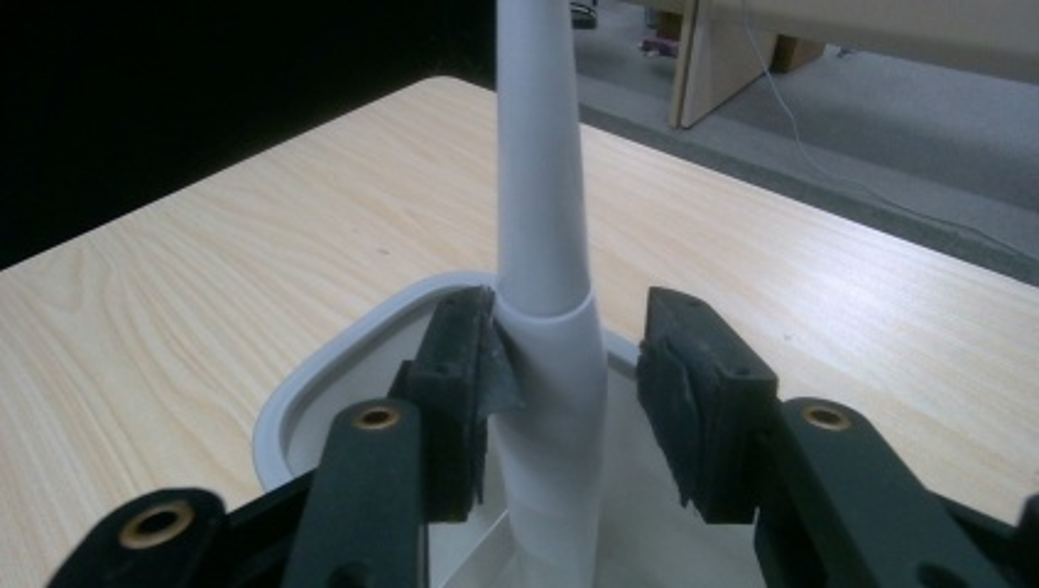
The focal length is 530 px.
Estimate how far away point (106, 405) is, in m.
0.263
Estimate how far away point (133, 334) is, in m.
0.295
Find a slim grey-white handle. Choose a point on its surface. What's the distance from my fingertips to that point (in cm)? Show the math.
Where the fingertips would meet: at (560, 324), depth ≈ 11.2 cm
Slim grey-white handle: at (540, 246), depth ≈ 8.5 cm
Ahead = object depth - fingertip depth = 8.5 - 11.2 = -2.7 cm
Right of the fingertips ≈ -0.5 cm
Down from the fingertips ≈ -1.4 cm
Total distance = √(ahead² + right² + down²) = √((-2.7)² + (-0.5)² + (-1.4)²) = 3.1 cm
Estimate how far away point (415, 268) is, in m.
0.321
